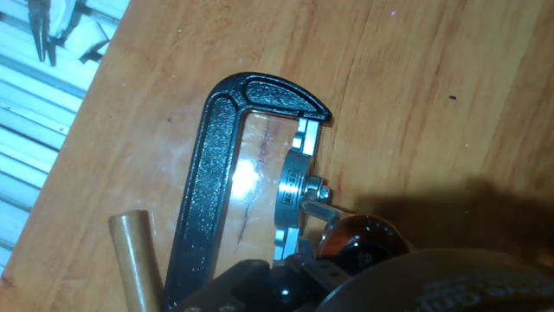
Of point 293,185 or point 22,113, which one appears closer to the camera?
point 293,185

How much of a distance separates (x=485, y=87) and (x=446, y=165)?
0.097 meters

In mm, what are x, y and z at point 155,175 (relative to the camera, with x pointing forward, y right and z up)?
(424, -138, -19)

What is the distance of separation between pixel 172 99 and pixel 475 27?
0.343 meters

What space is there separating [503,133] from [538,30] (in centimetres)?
12.3

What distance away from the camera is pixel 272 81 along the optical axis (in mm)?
409

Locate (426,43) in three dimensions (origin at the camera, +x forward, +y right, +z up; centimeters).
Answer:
(43.4, 15.9, 12.5)

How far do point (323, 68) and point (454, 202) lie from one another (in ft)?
0.671

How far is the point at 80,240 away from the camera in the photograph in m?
0.421

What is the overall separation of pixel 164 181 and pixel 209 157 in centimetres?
5.9

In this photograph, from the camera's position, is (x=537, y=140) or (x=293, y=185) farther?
(x=537, y=140)

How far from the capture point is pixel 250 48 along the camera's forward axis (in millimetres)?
432

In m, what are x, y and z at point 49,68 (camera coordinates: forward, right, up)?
(0.430, -0.255, 0.097)

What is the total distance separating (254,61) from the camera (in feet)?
1.414

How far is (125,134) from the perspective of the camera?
0.426 m

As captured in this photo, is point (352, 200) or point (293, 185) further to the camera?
point (352, 200)

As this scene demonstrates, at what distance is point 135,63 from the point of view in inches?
16.93

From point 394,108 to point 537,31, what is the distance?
0.600 feet

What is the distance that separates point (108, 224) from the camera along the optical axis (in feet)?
1.372

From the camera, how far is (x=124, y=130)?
42.6 centimetres

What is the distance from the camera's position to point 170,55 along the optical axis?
1.413 feet
